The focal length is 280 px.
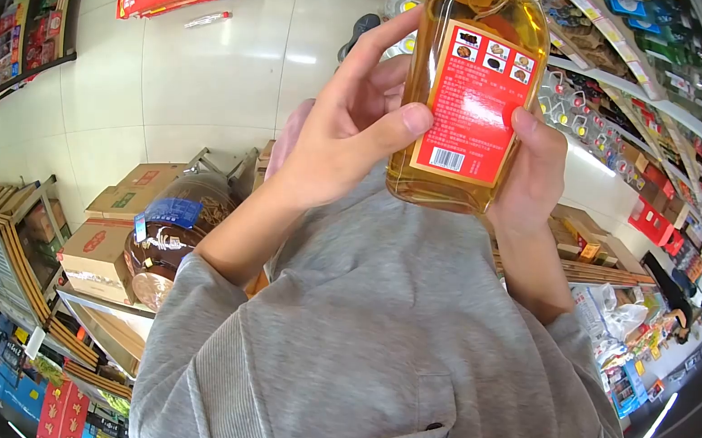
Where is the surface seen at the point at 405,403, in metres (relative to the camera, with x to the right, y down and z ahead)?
(0.037, 0.123, 0.155)

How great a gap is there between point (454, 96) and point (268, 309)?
192 mm

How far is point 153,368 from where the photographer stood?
148mm

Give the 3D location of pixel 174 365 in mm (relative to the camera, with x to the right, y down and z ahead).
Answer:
(-133, 106, 156)

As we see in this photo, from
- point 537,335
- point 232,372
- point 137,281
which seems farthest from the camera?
point 137,281

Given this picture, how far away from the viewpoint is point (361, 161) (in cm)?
17.0

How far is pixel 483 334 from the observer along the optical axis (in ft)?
0.72

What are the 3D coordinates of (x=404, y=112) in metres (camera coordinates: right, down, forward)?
(0.029, -0.059, 0.144)

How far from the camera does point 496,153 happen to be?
0.15 metres

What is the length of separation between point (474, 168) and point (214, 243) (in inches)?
10.24

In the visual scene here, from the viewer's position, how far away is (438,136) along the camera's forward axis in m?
0.15

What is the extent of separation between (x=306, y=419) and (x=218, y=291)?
0.579 feet

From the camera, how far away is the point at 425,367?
0.614ft

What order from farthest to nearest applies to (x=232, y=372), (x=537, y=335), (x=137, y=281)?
(x=137, y=281) > (x=537, y=335) > (x=232, y=372)

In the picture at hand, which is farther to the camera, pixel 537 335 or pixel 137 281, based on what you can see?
pixel 137 281

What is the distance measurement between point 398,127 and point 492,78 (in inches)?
2.49

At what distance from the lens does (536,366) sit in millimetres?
167

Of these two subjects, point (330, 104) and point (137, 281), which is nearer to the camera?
point (330, 104)

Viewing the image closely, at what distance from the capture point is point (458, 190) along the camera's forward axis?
19.3 centimetres

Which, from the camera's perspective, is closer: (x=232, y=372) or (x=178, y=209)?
(x=232, y=372)

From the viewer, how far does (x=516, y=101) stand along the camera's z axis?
132 mm

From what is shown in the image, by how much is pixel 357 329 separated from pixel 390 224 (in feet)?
0.46

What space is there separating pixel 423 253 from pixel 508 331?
127 millimetres
